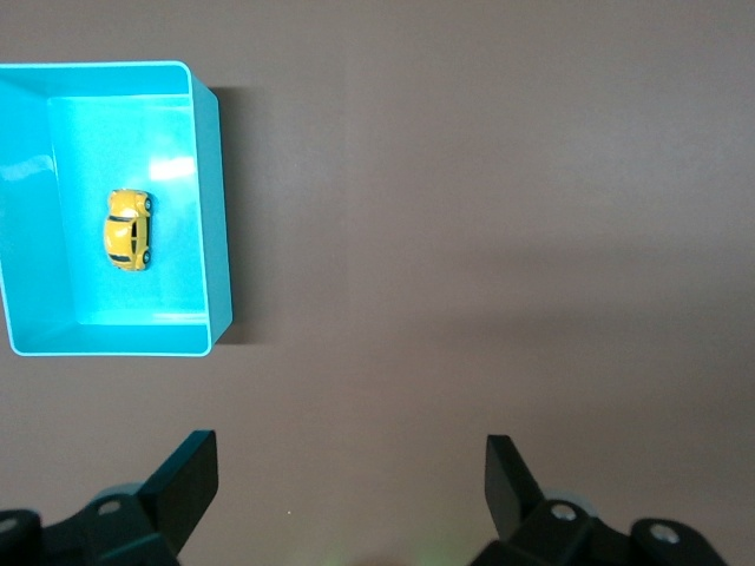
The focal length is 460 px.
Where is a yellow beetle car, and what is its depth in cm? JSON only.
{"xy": [126, 224], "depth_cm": 56.7}
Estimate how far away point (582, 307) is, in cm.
60.6
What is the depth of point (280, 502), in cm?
67.2
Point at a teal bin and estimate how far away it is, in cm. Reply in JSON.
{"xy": [90, 130], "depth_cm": 57.8}
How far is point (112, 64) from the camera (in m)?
0.466
